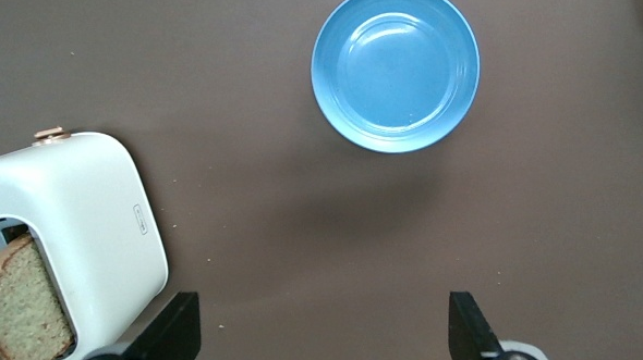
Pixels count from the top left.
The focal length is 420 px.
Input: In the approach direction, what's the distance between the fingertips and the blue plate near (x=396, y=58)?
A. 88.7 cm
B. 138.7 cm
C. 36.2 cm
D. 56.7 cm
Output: C
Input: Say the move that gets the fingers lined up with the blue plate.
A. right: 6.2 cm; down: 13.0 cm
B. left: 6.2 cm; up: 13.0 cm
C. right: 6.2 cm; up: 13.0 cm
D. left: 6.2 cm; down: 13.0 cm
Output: C
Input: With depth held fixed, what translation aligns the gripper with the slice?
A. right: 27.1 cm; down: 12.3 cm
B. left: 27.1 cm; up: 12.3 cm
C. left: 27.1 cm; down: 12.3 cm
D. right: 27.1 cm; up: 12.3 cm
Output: C
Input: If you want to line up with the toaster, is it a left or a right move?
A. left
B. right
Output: A
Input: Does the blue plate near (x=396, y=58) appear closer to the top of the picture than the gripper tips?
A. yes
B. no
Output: A
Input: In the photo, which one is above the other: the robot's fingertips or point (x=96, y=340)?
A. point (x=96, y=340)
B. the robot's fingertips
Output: B
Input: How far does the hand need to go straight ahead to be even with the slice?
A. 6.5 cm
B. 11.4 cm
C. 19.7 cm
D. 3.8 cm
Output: C
